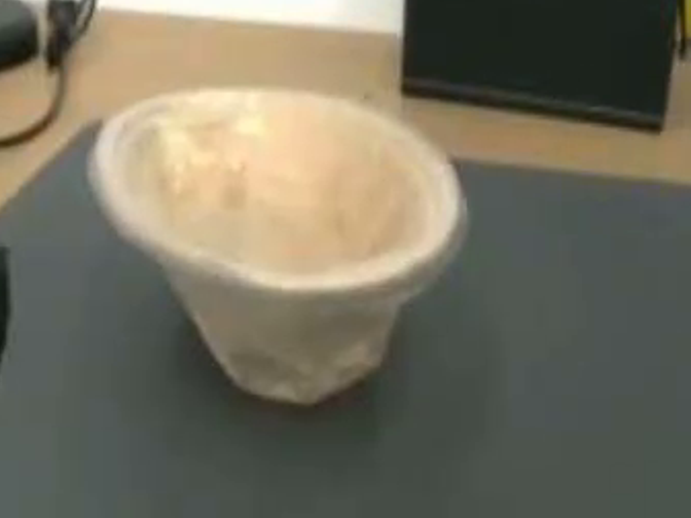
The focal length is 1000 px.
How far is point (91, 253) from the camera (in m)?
0.554
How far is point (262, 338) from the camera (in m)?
0.401
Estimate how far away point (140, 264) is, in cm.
54.1
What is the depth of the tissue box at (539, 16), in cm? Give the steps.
Physical span ≈ 19.2 cm
Edges: (406, 3), (676, 31)
Apparent span = √((676 − 406)² + (31 − 3)²) = 271 px
Distance = focal length × physical span ÷ apparent span = 1000 × 19.2 ÷ 271 = 70.8 cm
